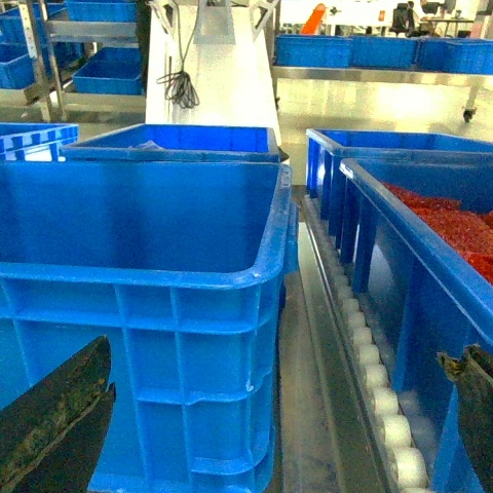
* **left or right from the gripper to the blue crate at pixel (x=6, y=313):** left
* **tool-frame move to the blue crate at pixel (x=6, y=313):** left 13.3 cm, down 6.5 cm and forward 9.1 cm
